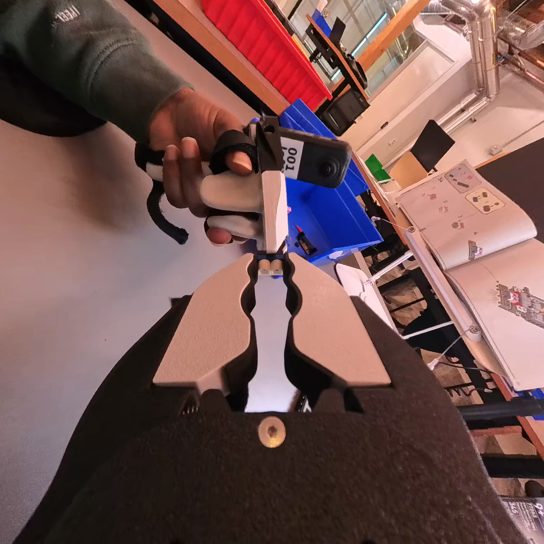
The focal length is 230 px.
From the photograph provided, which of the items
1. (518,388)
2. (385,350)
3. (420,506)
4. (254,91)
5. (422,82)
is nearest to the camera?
(420,506)

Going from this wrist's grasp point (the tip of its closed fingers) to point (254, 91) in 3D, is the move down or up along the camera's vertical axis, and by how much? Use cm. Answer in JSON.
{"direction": "up", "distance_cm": 48.3}

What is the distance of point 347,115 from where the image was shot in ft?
12.246

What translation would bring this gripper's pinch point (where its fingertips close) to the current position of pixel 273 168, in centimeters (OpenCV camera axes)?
(0.1, -6.0, 0.6)

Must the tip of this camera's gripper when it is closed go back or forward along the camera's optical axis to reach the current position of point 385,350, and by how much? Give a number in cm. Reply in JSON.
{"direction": "back", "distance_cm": 7.2}

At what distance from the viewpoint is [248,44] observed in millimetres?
598

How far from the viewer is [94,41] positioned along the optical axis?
181 millimetres

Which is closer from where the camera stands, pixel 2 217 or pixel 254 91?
pixel 2 217

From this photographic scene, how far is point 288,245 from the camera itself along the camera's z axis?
16.06 inches

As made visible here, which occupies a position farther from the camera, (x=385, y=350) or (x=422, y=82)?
(x=422, y=82)

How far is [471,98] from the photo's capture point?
391.2 centimetres

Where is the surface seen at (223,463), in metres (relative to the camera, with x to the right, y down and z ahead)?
(-0.010, 0.038, 0.045)

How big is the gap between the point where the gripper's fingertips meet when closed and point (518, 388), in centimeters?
39.3

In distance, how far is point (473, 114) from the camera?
3911 millimetres

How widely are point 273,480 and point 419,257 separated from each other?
1.541ft

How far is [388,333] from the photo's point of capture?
0.255ft

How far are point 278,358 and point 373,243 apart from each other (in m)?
0.285

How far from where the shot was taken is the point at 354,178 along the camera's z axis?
27.30 inches

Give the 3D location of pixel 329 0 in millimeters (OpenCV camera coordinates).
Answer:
(1051, -4919, 4139)

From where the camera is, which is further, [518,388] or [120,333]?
[518,388]

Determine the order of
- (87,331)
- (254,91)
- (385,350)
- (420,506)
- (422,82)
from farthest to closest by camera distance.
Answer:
(422,82) → (254,91) → (87,331) → (385,350) → (420,506)

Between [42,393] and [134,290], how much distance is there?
8.4 cm

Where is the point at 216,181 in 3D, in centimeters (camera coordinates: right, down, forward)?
(-3.8, -6.2, 15.6)

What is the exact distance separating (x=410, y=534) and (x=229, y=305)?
72 mm

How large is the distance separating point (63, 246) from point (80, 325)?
6.5 cm

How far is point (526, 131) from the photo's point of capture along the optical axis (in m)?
3.394

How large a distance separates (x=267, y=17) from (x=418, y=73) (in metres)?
5.529
